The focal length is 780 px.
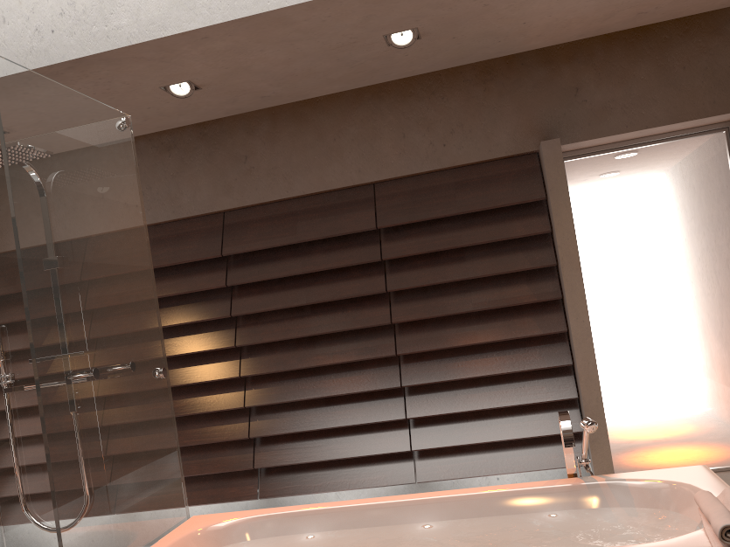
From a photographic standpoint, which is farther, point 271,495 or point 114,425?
point 271,495

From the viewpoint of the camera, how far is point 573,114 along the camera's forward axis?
14.7 feet

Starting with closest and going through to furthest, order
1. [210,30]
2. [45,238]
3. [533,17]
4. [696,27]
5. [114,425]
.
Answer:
1. [45,238]
2. [114,425]
3. [210,30]
4. [533,17]
5. [696,27]

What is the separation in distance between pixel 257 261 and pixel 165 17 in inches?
72.4

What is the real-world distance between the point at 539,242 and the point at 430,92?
1.09 m

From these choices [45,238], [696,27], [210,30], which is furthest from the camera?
[696,27]

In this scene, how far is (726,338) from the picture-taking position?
4568 millimetres

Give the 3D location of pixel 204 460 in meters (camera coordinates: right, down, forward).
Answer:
(-1.01, 1.17, 4.80)

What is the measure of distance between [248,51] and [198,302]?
182 centimetres

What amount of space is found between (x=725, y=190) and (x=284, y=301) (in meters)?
2.66

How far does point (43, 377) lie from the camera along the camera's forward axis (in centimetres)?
235

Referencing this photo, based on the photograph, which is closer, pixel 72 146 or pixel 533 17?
pixel 72 146

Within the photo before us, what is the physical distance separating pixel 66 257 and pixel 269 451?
247 centimetres

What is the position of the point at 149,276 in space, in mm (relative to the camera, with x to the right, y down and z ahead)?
(-892, 13, 3186)

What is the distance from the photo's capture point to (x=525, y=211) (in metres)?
4.51

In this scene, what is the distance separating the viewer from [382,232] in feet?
15.3

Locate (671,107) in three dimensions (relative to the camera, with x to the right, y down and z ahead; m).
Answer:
(1.69, -0.91, 4.38)

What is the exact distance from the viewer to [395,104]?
4.67m

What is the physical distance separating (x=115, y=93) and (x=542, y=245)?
246 centimetres

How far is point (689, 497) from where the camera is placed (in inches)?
100

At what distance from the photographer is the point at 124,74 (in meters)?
3.62

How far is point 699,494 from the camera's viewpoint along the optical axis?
7.50 feet

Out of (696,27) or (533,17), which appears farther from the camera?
(696,27)
